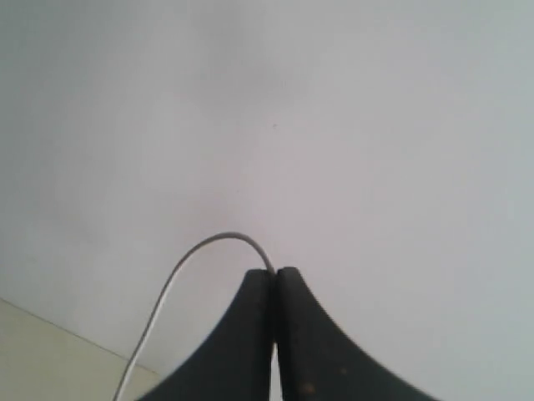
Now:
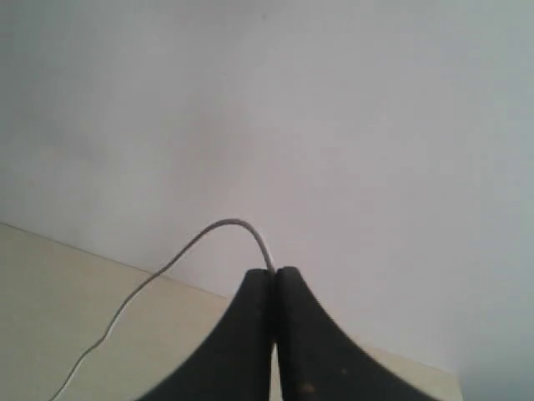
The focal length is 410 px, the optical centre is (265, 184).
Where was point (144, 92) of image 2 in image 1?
[158, 181]
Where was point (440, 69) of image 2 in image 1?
[431, 187]
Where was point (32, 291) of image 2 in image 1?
[12, 369]
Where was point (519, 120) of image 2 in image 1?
[506, 239]
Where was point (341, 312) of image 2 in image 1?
out of view
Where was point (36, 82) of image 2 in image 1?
[58, 163]
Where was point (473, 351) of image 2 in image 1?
out of view
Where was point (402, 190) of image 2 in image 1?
[396, 296]
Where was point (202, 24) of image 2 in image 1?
[219, 128]
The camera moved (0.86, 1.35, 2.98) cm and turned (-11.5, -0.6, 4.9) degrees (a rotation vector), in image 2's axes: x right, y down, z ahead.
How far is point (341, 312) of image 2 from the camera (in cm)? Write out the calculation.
Match in image 1: out of view, so can't triangulate
Depth ≈ 75.2 cm
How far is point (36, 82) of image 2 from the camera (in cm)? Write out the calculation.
Match in image 1: (58, 163)
Lens distortion: small
Corrected for the turn = (58, 163) rotated by (11.5, 0.6, -4.9) degrees = (53, 97)
Parallax in x = 53 - 36 = 17 px
Pixels from centre = 53 - 265 = -212 px
Depth = (focal length * move right - pixels from centre * move ahead) / parallax = (410 * 0.86 - (-212) * 2.98) / 17 = (352.6 - (-631.76)) / 17 = 984.36 / 17 = 57.9 cm
